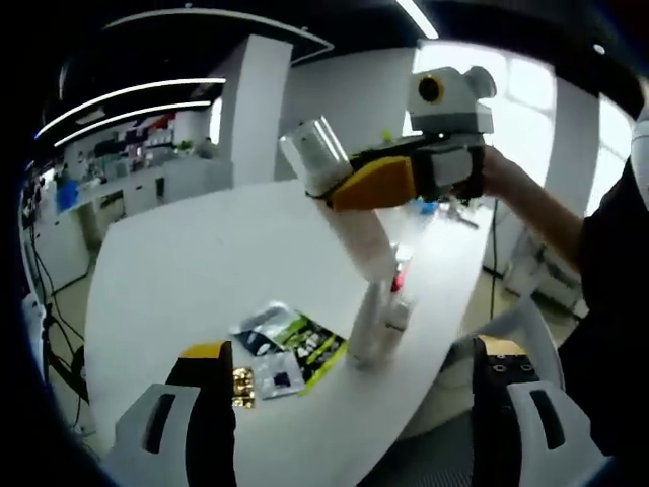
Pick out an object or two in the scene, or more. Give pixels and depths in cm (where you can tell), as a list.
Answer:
- white table [162,264]: 39.4 cm
- clear-capped pump bottle [357,235]

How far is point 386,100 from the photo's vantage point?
2.091 meters

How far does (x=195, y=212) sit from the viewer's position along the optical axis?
69.0 cm

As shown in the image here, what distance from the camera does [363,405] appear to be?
0.739ft

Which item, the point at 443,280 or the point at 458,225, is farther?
the point at 458,225

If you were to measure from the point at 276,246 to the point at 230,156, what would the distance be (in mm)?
2334

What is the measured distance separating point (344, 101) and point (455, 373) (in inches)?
118.32

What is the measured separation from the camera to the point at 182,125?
318.5cm

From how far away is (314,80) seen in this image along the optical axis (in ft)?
7.945

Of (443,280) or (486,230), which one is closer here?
(443,280)

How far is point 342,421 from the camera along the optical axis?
0.202 m

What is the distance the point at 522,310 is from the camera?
0.229 m

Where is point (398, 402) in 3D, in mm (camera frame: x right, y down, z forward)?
(71, 204, 231)

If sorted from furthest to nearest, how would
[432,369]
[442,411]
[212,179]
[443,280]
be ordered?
[212,179], [443,280], [432,369], [442,411]

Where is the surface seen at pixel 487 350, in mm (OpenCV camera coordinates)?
(70, 49, 81)

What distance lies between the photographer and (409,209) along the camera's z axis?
40.36 inches

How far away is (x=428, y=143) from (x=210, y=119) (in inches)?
215.78

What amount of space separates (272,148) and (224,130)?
72.9 cm
